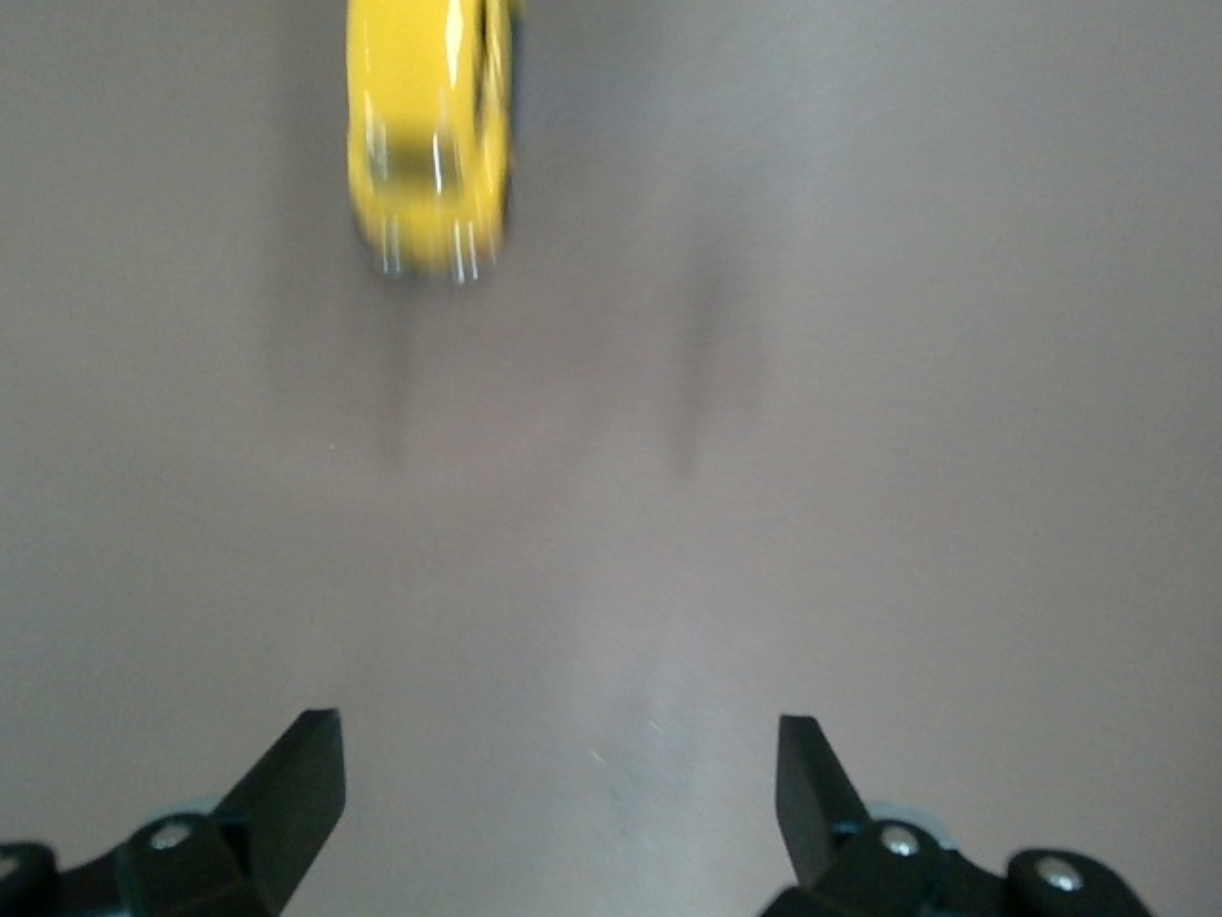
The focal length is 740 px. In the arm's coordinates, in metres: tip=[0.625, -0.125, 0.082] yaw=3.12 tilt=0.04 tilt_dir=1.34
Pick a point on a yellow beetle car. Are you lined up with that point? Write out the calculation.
Yellow beetle car: pixel (430, 62)
Where the gripper would land: (582, 607)
Gap right in the image ≈ -0.032 m
Gap up in the image ≈ 0.153 m
Image right, in the arm's axes = (cos(yaw), sin(yaw)) = (cos(3.12), sin(3.12)) = (-1.000, 0.022)
Image up, in the arm's axes = (-sin(yaw), cos(yaw)) = (-0.022, -1.000)
Move = gap right * image right + gap up * image up = -0.032 * (-1.000, 0.022) + 0.153 * (-0.022, -1.000) = (0.029, -0.154) m
Target = tip + move = (0.625, -0.125) + (0.029, -0.154) = (0.654, -0.279) m
Distance to move = sqrt(0.029^2 + (-0.154)^2) = 0.157 m
Lined up (within 0.02 m)? 0.157 >= 0.02, so no
